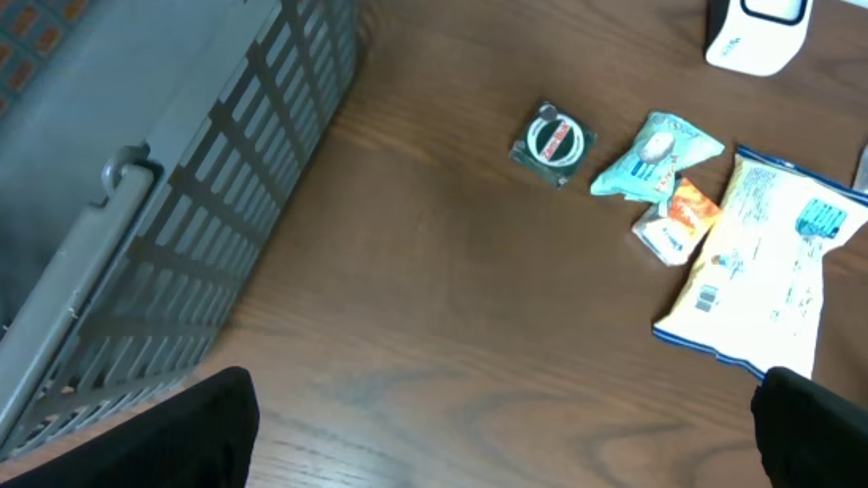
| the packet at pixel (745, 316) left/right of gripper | Right |
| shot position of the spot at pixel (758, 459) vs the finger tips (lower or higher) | Lower |
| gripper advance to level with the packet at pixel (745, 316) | 29cm |
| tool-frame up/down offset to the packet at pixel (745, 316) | Down by 20cm |
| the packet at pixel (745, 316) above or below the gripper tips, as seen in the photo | Above |
